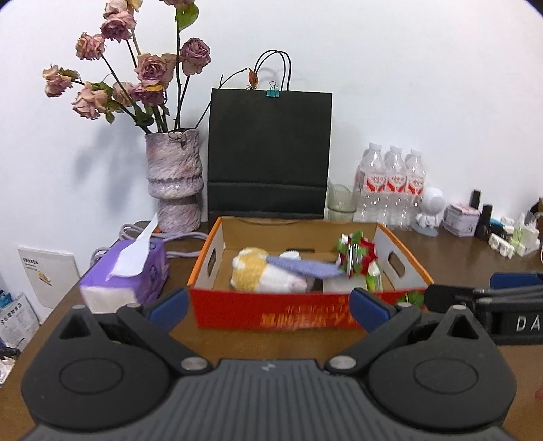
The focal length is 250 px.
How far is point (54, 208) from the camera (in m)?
0.66
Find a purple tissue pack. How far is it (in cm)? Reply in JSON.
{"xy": [104, 293], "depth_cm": 28.1}
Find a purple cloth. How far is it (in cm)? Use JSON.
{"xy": [321, 270], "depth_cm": 34.1}
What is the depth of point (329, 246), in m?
0.51
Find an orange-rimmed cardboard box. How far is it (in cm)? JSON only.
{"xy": [219, 308], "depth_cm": 29.6}
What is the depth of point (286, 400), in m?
0.05
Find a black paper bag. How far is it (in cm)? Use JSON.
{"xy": [268, 146], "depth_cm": 50.5}
